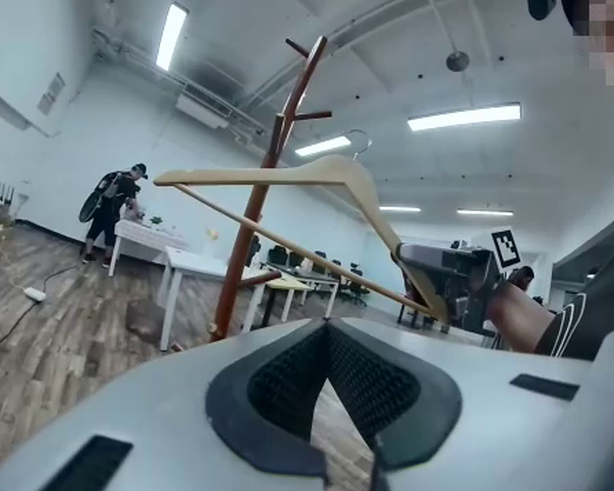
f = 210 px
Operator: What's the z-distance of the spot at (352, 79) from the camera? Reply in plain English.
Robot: From where the picture was taken, the spot at (352, 79) is about 2.317 m away.
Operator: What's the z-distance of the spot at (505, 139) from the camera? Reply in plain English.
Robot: From where the picture was taken, the spot at (505, 139) is about 2.289 m away.
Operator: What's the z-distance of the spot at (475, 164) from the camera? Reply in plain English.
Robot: From where the picture was taken, the spot at (475, 164) is about 3.289 m away.
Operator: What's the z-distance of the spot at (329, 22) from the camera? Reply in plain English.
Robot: From where the picture was taken, the spot at (329, 22) is about 1.434 m away.
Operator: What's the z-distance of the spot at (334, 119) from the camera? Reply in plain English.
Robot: From where the picture was taken, the spot at (334, 119) is about 3.361 m away.
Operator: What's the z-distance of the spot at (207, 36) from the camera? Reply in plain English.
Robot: From where the picture was taken, the spot at (207, 36) is about 1.802 m away.
